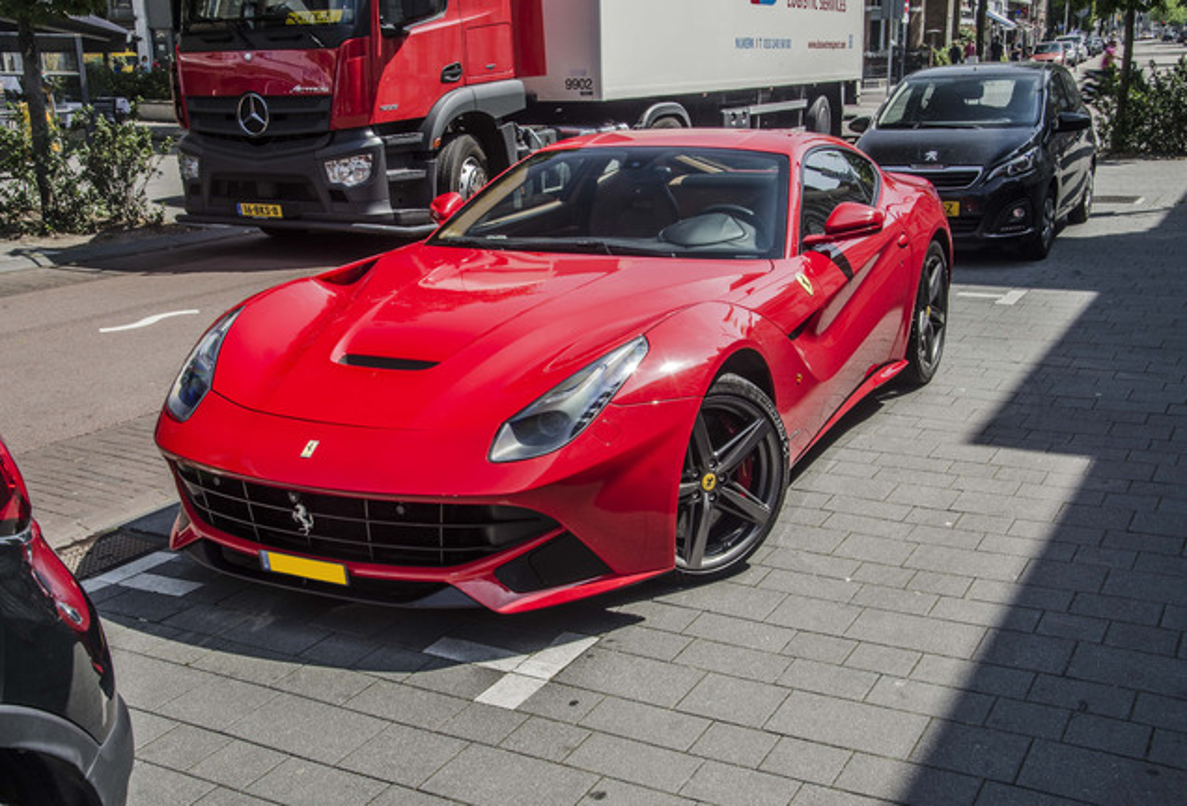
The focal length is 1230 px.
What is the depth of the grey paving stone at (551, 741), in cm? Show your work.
Edges: (505, 743), (588, 732)
Actual span ~ 22.3 cm
Span in pixels = sqrt((588 - 505)**2 + (743 - 732)**2) = 84 px
Distance = focal length * actual span / span in pixels = 1230 * 22.3 / 84 = 326.5 cm
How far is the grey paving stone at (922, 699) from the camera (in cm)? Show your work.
Edges: (872, 691), (958, 703)
Actual span ~ 24.2 cm
Span in pixels = sqrt((958 - 872)**2 + (703 - 691)**2) = 87 px
Distance = focal length * actual span / span in pixels = 1230 * 24.2 / 87 = 342.1 cm
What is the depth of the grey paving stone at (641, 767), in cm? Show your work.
Edges: (576, 750), (691, 779)
Actual span ~ 30.2 cm
Span in pixels = sqrt((691 - 576)**2 + (779 - 750)**2) = 119 px
Distance = focal length * actual span / span in pixels = 1230 * 30.2 / 119 = 312.2 cm
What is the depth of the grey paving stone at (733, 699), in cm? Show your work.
Edges: (690, 691), (775, 710)
Actual span ~ 24.5 cm
Span in pixels = sqrt((775 - 690)**2 + (710 - 691)**2) = 87 px
Distance = focal length * actual span / span in pixels = 1230 * 24.5 / 87 = 346.4 cm
